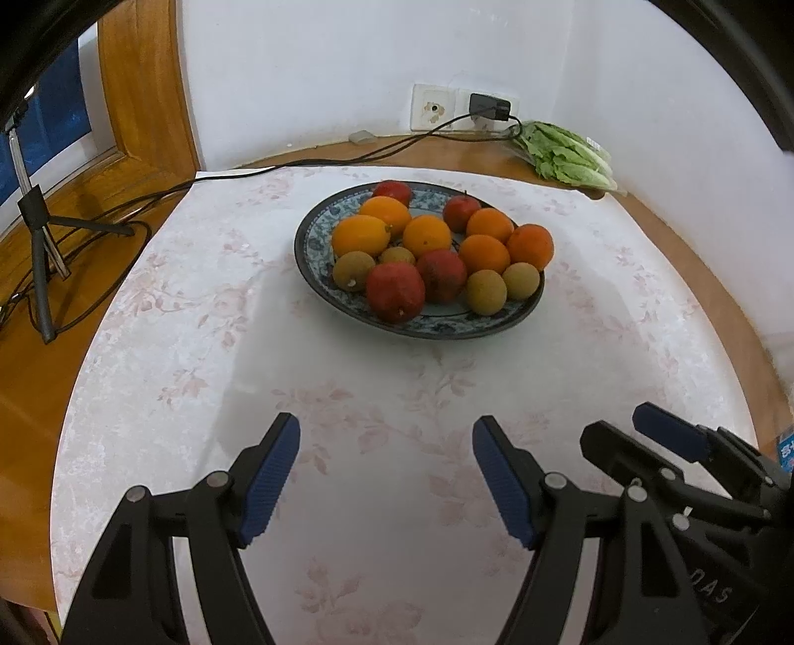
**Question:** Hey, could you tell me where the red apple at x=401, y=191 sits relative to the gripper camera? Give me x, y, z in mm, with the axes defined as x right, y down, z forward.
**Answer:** (14, -113, 214)

